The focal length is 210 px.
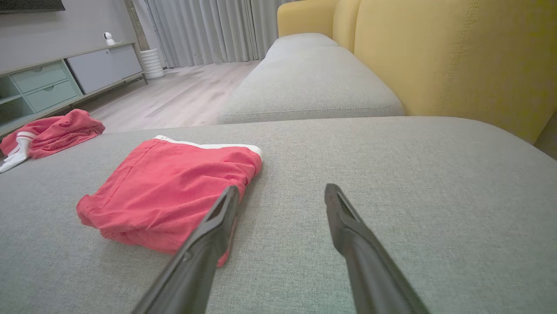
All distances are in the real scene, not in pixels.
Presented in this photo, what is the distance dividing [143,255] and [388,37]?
0.986 m

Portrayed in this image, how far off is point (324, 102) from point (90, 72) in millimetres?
2492

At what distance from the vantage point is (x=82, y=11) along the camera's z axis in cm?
219.3

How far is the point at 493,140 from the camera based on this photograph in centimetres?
32.2

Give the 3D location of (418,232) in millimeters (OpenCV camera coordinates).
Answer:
(130, 54, 197)

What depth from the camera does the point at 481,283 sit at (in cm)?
15.8

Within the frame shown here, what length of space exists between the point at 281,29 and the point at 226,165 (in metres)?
2.905

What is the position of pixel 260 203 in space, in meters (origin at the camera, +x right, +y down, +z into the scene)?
(-0.021, 0.032, 0.240)

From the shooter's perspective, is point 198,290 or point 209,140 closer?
point 198,290

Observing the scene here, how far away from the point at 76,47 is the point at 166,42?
157.1 cm

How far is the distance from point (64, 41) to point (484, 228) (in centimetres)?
329.5

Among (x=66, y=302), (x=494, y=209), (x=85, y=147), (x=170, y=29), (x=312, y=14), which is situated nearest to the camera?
(x=66, y=302)

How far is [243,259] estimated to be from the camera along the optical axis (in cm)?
19.2

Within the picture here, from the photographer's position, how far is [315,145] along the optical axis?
1.091 feet

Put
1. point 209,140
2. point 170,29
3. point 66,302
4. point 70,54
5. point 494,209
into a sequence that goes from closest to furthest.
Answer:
1. point 66,302
2. point 494,209
3. point 209,140
4. point 70,54
5. point 170,29

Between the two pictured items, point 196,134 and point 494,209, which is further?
point 196,134

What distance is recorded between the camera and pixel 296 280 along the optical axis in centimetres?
17.5

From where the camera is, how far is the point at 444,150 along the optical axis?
29.9cm

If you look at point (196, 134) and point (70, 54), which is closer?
point (196, 134)

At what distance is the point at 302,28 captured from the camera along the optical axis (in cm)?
246.5

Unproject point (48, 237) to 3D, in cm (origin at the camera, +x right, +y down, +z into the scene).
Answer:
(-26.5, 7.3, 23.4)

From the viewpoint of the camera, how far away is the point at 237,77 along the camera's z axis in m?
2.542

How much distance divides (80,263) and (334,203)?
0.260 metres
